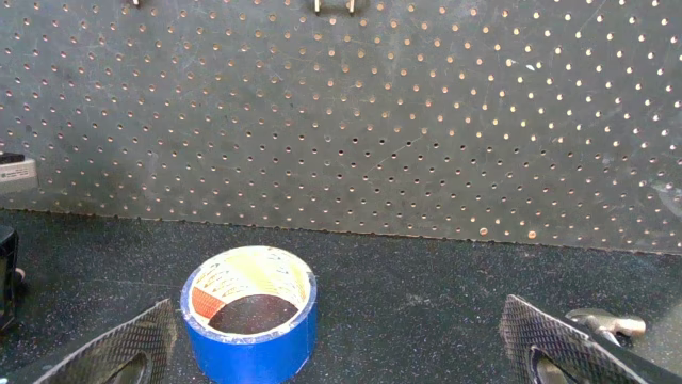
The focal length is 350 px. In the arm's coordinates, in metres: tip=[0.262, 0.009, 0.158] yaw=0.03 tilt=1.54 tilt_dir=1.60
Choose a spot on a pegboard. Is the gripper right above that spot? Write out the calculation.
Pegboard: pixel (467, 118)
Going straight down, the gripper lands: below the picture
Error right in the picture ~ 0.114 m
Error up in the picture ~ 0.246 m
Picture right, in the arm's axes = (cos(yaw), sin(yaw)) = (cos(0.03), sin(0.03)) = (1.000, 0.030)
Picture up, in the arm's axes = (-sin(yaw), cos(yaw)) = (-0.030, 1.000)
Move = error right * picture right + error up * picture up = 0.114 * (1.000, 0.030) + 0.246 * (-0.030, 1.000) = (0.107, 0.249) m
Target = tip + move = (0.262, 0.009) + (0.107, 0.249) = (0.369, 0.258) m
Length of the move = sqrt(0.107**2 + 0.249**2) = 0.271 m
Lined up (within 0.02 m)? 0.271 >= 0.02, so no
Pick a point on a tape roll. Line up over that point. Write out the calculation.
Tape roll: pixel (263, 356)
Going straight down, the gripper lands: below the picture
Error right in the picture ~ -0.042 m
Error up in the picture ~ 0.063 m
Picture right, in the arm's axes = (cos(yaw), sin(yaw)) = (cos(0.03), sin(0.03)) = (1.000, 0.030)
Picture up, in the arm's axes = (-sin(yaw), cos(yaw)) = (-0.030, 1.000)
Move = error right * picture right + error up * picture up = -0.042 * (1.000, 0.030) + 0.063 * (-0.030, 1.000) = (-0.044, 0.062) m
Target = tip + move = (0.262, 0.009) + (-0.044, 0.062) = (0.218, 0.071) m
Length of the move = sqrt((-0.044)**2 + 0.062**2) = 0.076 m
Lined up to begin with (within 0.02 m)? 0.076 >= 0.02, so no
